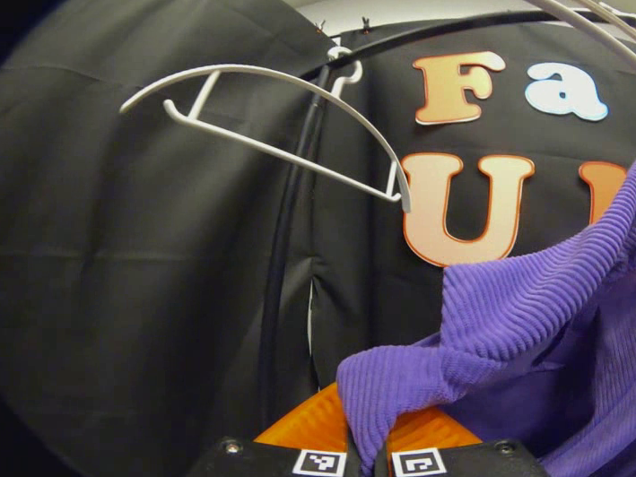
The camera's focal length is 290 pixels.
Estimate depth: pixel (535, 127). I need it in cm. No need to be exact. 47 cm from the camera.
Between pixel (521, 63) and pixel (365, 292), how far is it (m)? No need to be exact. Around 0.86 m.
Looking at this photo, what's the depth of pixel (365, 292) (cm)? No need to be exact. It's roughly 73 cm from the lens.
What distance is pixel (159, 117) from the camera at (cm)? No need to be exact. Roughly 46 cm from the viewpoint.
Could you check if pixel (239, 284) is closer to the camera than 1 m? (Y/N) Y
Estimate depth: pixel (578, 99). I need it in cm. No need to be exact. 39 cm.
